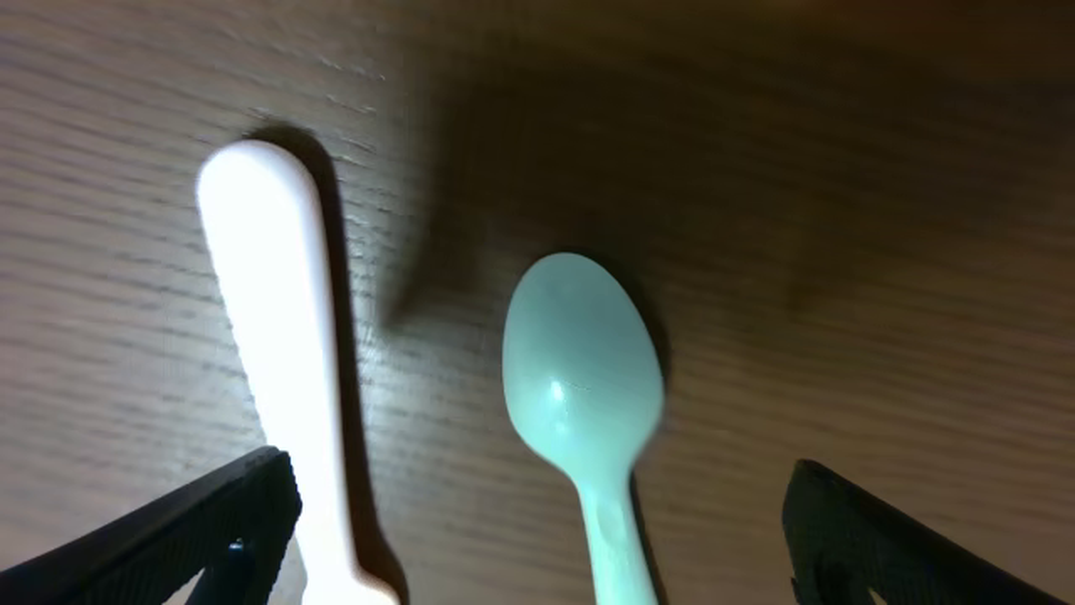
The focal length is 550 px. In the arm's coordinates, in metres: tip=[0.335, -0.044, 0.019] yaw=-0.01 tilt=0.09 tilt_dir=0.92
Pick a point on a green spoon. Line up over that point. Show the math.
Green spoon: pixel (583, 385)
Going straight down, the gripper lands at: (526, 424)
Gap right in the picture ≈ 0.012 m
Gap up in the picture ≈ 0.010 m
Picture right, in the arm's axes = (cos(yaw), sin(yaw)) = (cos(-0.01), sin(-0.01)) = (1.000, -0.010)
Picture up, in the arm's axes = (-sin(yaw), cos(yaw)) = (0.010, 1.000)
Move = gap right × picture right + gap up × picture up = 0.012 × (1.000, -0.010) + 0.010 × (0.010, 1.000) = (0.012, 0.010) m
New position = tip + move = (0.335, -0.044) + (0.012, 0.010) = (0.347, -0.034) m
Length of the move = √(0.012² + 0.010²) = 0.016 m
Lined up already (within 0.02 m)? 0.016 < 0.02, so yes
